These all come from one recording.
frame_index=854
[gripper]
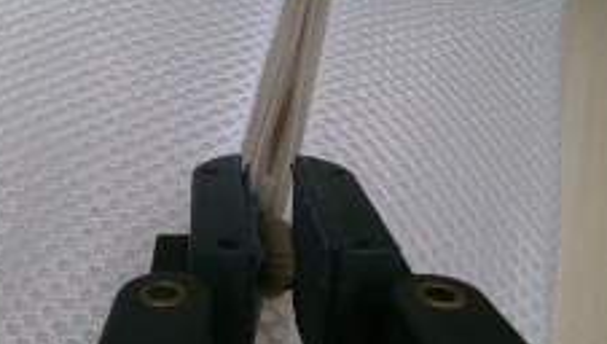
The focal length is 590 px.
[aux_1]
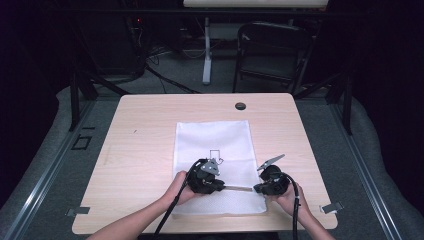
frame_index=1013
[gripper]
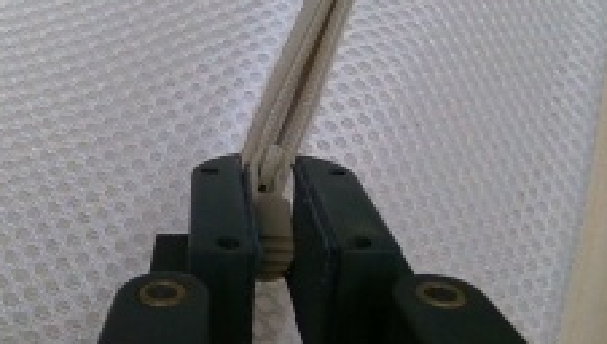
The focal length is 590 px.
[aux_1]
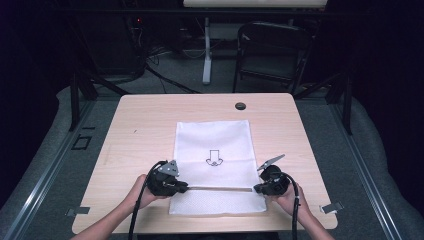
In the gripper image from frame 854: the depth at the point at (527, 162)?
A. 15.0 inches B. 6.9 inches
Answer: B
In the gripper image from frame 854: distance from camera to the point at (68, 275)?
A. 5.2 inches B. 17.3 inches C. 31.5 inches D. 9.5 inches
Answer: A
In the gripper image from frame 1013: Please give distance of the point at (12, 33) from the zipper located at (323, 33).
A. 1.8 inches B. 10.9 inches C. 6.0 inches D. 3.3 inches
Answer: D
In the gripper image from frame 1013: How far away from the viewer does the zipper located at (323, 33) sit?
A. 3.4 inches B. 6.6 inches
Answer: B
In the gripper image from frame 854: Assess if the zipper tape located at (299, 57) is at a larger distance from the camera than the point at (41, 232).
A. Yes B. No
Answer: A
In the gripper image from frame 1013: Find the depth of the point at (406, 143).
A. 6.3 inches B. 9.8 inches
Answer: A
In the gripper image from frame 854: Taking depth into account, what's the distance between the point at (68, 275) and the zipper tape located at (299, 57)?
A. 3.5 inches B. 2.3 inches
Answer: A
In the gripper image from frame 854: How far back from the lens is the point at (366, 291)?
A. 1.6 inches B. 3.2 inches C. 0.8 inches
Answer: B
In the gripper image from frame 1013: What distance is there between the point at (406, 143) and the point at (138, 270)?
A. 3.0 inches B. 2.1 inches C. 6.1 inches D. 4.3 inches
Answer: A
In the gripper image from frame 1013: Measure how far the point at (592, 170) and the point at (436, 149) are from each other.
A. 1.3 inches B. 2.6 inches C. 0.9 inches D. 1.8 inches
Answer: D
